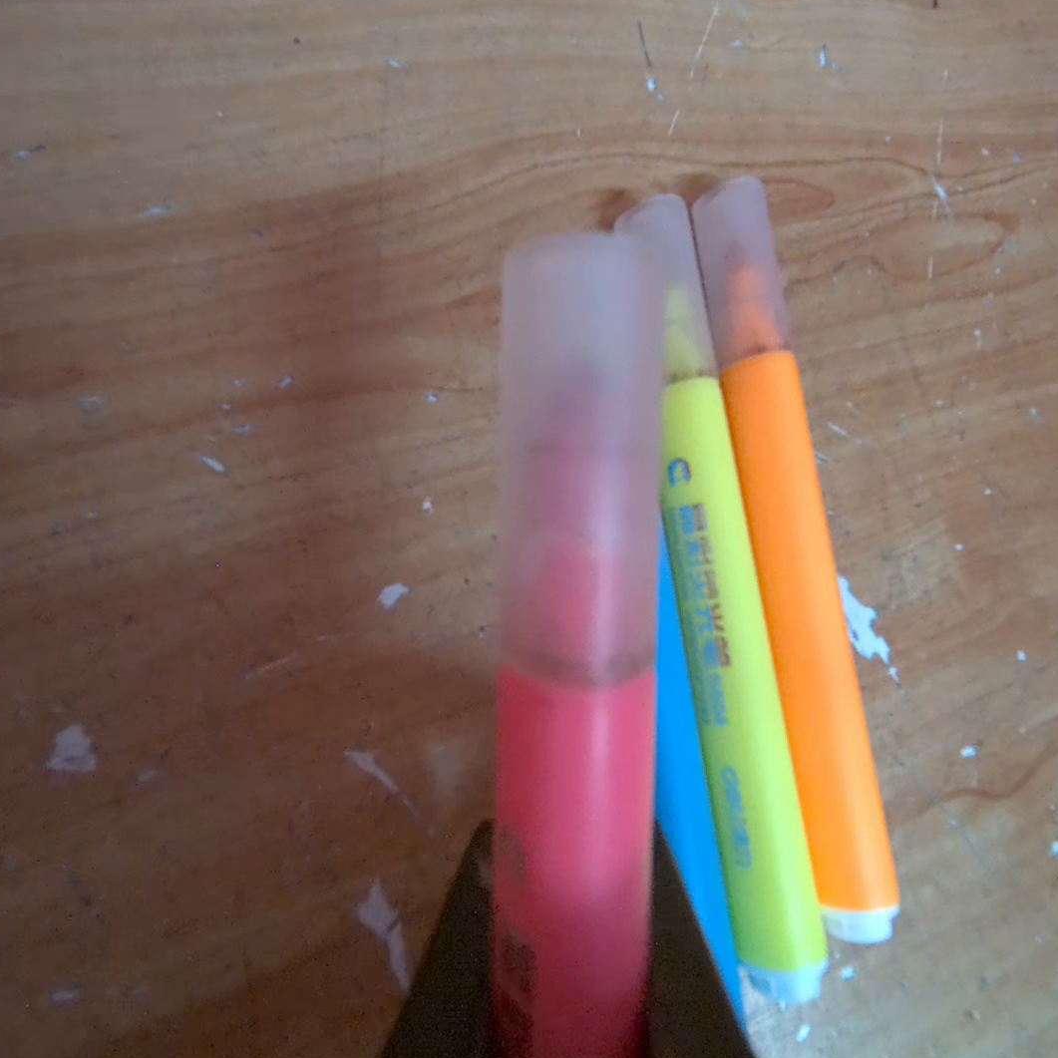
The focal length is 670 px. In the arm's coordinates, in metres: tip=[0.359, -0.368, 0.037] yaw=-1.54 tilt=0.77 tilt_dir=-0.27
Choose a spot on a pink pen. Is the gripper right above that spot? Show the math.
Pink pen: pixel (544, 1021)
Where the gripper would land: (510, 827)
Error right in the image ~ -0.010 m, ignoring height (the point only appears right of the landing spot because of the viewpoint)
Error up in the image ~ -0.004 m
Image right, in the arm's axes = (cos(yaw), sin(yaw)) = (cos(-1.54), sin(-1.54)) = (0.031, -1.000)
Image up, in the arm's axes = (-sin(yaw), cos(yaw)) = (1.000, 0.031)
Move = error right * image right + error up * image up = -0.010 * (0.031, -1.000) + (-0.004) * (1.000, 0.031) = (-0.004, 0.010) m
Target = tip + move = (0.359, -0.368) + (-0.004, 0.010) = (0.355, -0.358) m
Distance to move = sqrt((-0.004)**2 + 0.010**2) = 0.011 m
Lined up (within 0.02 m)? 0.011 < 0.02, so yes
